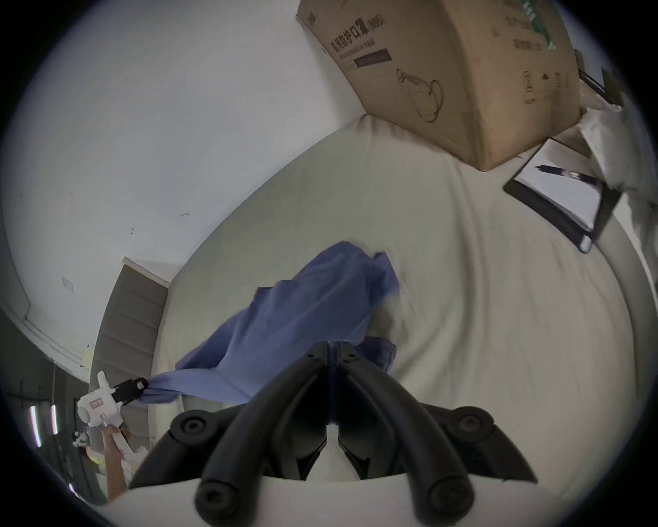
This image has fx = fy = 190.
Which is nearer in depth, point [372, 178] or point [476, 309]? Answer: point [476, 309]
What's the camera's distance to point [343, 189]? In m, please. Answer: 0.40
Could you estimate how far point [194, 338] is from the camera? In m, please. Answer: 0.46
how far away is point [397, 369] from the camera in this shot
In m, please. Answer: 0.19
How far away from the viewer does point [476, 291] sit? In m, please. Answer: 0.18
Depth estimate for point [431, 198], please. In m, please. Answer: 0.27
